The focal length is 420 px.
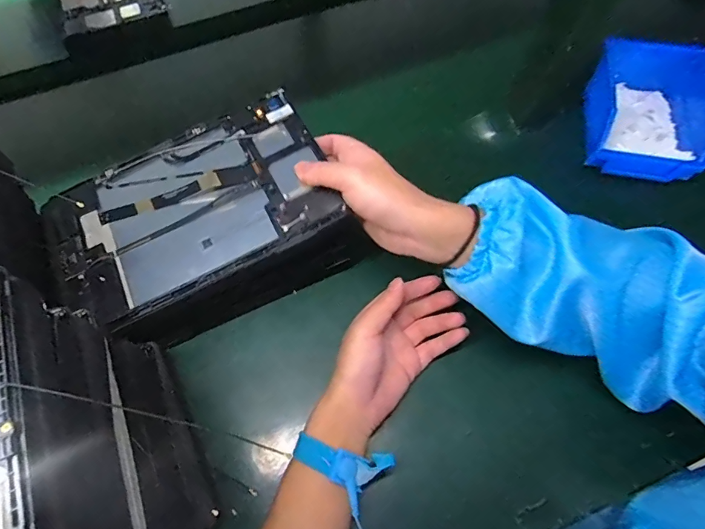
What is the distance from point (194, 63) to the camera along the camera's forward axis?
2.201ft

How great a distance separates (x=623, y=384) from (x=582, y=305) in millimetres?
92

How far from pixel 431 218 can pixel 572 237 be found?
0.100 m

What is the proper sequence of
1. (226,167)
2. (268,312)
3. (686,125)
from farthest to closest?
(686,125) > (268,312) > (226,167)

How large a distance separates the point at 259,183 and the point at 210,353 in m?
0.157

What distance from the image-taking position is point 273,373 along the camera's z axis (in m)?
0.388

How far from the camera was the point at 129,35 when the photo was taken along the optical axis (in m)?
0.603

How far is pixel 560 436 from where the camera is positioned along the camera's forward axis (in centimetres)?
40.2

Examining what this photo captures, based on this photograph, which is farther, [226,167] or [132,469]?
[226,167]

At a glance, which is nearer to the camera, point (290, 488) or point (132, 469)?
point (132, 469)

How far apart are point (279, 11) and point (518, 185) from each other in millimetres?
539

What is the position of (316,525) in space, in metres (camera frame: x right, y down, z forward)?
(-0.027, 0.191, 0.309)

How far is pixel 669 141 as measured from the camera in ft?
1.673

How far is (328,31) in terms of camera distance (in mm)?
697

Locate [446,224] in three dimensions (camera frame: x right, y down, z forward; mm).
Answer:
(66, -29, 316)

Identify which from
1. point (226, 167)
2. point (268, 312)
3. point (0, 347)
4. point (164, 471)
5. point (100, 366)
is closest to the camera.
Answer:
point (0, 347)

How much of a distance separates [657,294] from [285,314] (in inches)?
11.52

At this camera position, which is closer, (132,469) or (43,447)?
(43,447)

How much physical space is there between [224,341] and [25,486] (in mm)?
264

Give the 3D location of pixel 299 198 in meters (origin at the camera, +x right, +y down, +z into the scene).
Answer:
(-0.044, -0.054, 0.342)

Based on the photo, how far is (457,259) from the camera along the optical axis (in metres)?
0.338

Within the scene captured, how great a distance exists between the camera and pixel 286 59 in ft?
2.347

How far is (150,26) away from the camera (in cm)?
61.0
